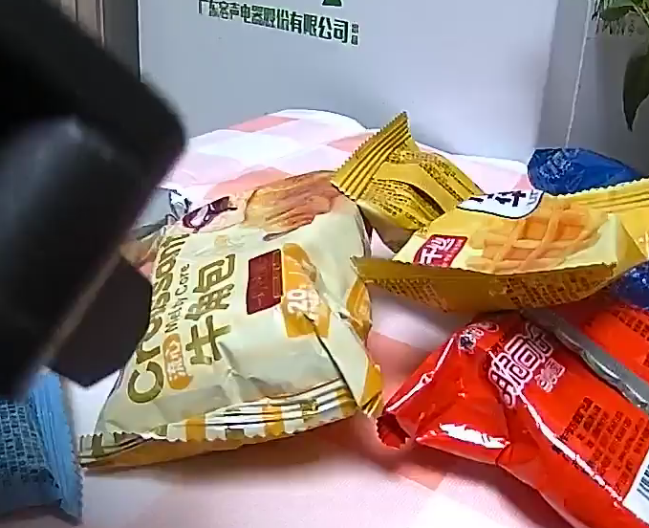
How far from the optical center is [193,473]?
171mm

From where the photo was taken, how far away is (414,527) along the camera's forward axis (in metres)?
0.161

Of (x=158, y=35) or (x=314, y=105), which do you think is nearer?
(x=314, y=105)

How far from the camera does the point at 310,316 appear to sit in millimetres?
156

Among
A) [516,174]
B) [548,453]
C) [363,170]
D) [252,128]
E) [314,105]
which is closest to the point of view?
[548,453]

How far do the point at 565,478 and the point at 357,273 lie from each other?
7.5 centimetres

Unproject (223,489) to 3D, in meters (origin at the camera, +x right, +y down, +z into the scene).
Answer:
(-0.025, 0.055, 0.168)

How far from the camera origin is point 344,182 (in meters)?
0.219

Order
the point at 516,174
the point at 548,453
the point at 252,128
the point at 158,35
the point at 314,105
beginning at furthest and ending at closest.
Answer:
the point at 158,35 → the point at 314,105 → the point at 252,128 → the point at 516,174 → the point at 548,453

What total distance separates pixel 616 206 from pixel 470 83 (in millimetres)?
263

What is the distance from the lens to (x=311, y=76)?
55.8 centimetres

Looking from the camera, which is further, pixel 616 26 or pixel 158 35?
pixel 158 35

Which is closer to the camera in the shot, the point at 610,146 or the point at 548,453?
the point at 548,453

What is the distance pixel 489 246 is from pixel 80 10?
70.8cm

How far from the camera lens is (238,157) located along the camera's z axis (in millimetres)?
392

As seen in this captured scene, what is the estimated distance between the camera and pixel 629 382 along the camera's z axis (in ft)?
0.561

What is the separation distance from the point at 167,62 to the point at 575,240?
64.2 cm

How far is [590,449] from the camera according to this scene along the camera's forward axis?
0.500ft

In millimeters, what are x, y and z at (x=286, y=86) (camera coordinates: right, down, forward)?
(-31, -150, 586)

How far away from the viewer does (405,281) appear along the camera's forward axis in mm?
187

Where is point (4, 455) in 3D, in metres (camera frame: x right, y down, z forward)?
(-0.075, 0.043, 0.150)

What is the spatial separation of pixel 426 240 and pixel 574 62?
0.912 ft

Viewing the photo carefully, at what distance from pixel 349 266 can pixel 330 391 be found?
0.136ft
